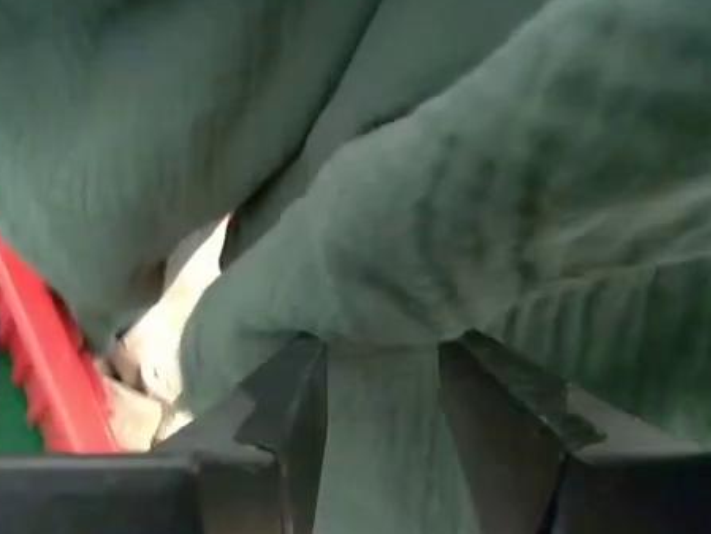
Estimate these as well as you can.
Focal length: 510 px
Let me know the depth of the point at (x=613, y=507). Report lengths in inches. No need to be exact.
Somewhere near 2 in.
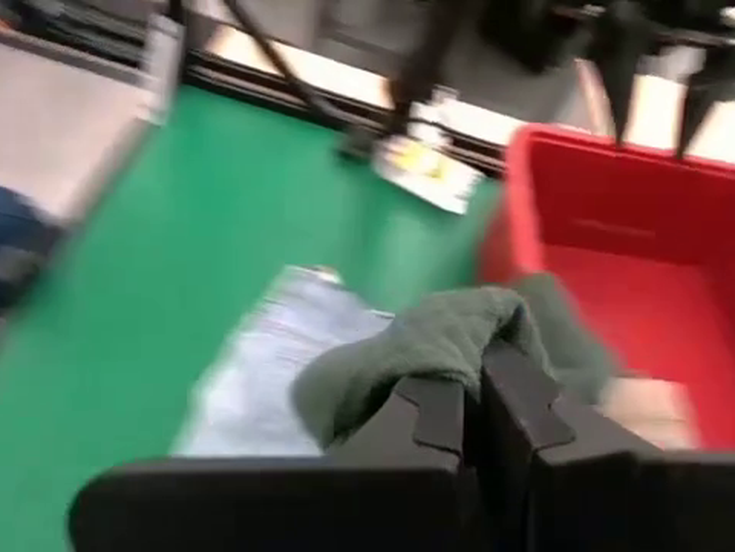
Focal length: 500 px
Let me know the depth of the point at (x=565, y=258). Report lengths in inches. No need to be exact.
Somewhere near 30 in.
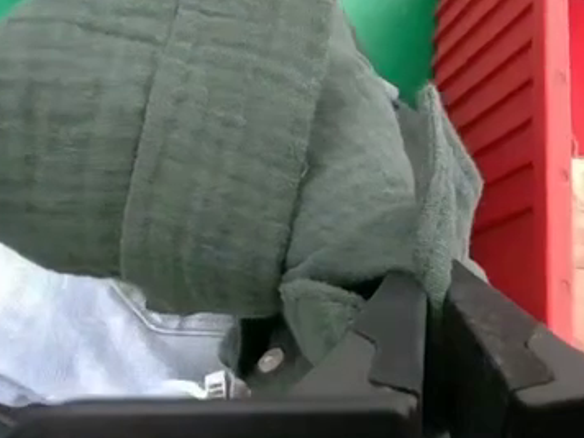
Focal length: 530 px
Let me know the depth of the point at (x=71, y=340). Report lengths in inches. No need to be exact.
Somewhere near 13 in.
